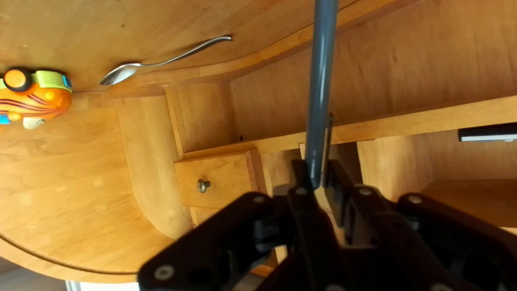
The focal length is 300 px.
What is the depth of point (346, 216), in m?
0.131
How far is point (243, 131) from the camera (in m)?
0.632
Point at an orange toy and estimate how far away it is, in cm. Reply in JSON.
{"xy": [36, 98], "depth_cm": 37.8}
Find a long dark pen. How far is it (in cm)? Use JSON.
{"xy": [321, 89], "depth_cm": 14.2}
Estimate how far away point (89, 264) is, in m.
0.537
